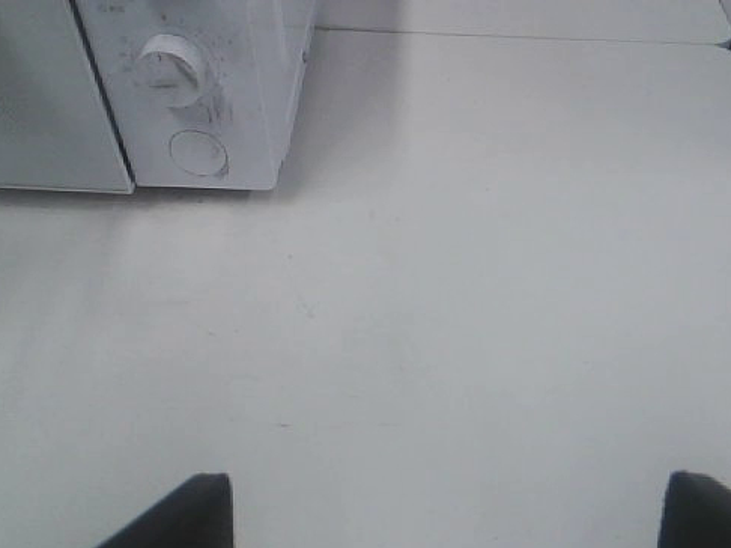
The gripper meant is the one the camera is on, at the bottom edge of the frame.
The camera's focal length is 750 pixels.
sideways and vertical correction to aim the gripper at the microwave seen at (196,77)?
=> 13.6 centimeters left, 5.4 centimeters up.
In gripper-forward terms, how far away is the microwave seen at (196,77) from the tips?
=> About 35.4 centimeters.
